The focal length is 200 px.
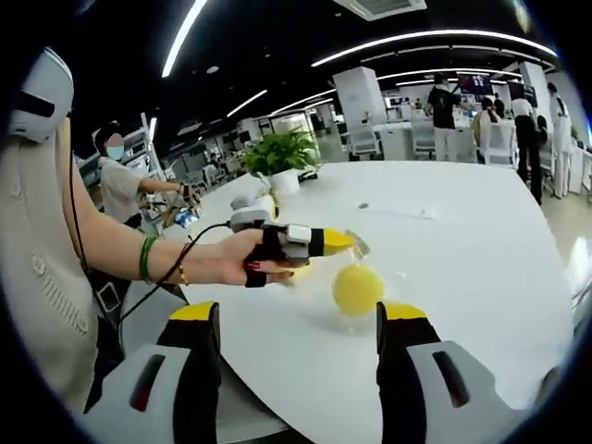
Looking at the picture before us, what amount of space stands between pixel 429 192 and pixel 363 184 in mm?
314

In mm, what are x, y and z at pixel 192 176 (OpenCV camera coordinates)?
(-3270, -1344, 5399)

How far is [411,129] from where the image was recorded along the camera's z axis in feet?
8.49

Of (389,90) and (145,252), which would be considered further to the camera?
(389,90)

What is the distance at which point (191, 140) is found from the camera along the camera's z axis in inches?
203.88

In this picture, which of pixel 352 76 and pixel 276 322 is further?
pixel 352 76

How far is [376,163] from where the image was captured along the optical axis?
3.557 feet

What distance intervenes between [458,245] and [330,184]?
2.299 ft

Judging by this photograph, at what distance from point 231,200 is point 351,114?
507.7 cm

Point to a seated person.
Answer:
(117, 185)

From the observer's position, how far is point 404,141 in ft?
8.82

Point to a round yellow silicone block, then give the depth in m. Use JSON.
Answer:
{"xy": [357, 289], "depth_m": 0.303}

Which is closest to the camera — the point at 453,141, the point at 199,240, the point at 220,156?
the point at 199,240

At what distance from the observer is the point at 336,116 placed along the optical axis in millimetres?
5215

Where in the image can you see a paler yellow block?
[298,274]

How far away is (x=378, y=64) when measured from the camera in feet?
13.67

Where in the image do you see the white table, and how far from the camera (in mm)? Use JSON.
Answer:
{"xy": [462, 232], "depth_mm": 366}

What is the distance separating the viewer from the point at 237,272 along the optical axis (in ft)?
0.83

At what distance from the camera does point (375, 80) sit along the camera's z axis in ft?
14.66

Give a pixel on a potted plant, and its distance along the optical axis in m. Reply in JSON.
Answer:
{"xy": [282, 154], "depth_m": 0.879}

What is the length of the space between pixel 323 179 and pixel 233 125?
5686mm

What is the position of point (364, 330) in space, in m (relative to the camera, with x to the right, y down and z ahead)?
(0.112, 0.186, 0.273)
